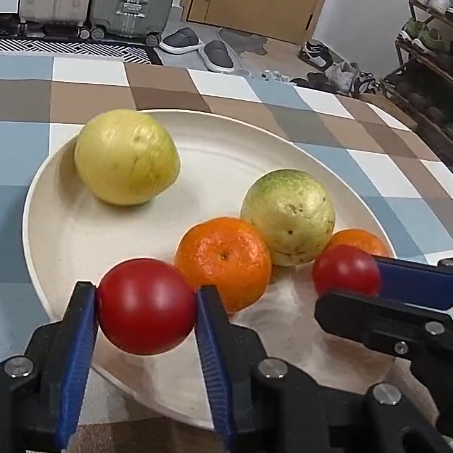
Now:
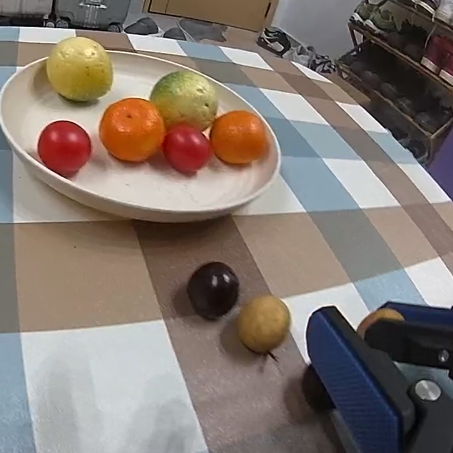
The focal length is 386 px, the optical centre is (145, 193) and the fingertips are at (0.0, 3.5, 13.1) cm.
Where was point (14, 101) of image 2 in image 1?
[42, 217]
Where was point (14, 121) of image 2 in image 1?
[44, 253]
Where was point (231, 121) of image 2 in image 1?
[353, 251]
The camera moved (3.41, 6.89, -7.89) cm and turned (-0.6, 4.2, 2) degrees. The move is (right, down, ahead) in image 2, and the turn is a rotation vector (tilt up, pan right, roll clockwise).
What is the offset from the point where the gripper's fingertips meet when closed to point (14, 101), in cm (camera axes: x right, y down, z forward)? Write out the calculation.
In image 1: (42, 217)
Lens distortion: large, but it mostly cancels out here
Corrected for the turn = (42, 217) rotated by (0.6, -4.2, -2) degrees = (12, 218)
Shift in y = 218 - 101 = 117 px
Pixels from centre = 218 - 193 = 25 px
Depth = (focal length * move down - pixels from centre * move ahead) / shift = (386 * 6.89 - 25 * (-7.89)) / 117 = (2659.54 - (-197.25)) / 117 = 2856.79 / 117 = 24.4 cm
Right of the camera ~ -8.8 cm
Down from the camera ~ -6.2 cm
From the fingertips = (right, down, depth) - fingertips = (-8.8, -6.2, 24.4) - (0.0, 3.5, 13.1) = (-8.8, -9.7, 11.3) cm
Would the fingertips close on that exact spot? no
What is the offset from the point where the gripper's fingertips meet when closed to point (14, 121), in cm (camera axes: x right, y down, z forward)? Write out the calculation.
In image 1: (44, 253)
Lens distortion: small
Corrected for the turn = (44, 253) rotated by (0.6, -4.2, -2) degrees = (15, 254)
Shift in y = 254 - 121 = 133 px
Pixels from centre = 254 - 193 = 61 px
Depth = (focal length * move down - pixels from centre * move ahead) / shift = (386 * 6.89 - 61 * (-7.89)) / 133 = (2659.54 - (-481.29)) / 133 = 3140.83 / 133 = 23.6 cm
Right of the camera ~ -8.5 cm
Down from the camera ~ -4.7 cm
From the fingertips = (right, down, depth) - fingertips = (-8.5, -4.7, 23.6) - (0.0, 3.5, 13.1) = (-8.5, -8.2, 10.5) cm
Would the fingertips close on that exact spot? no
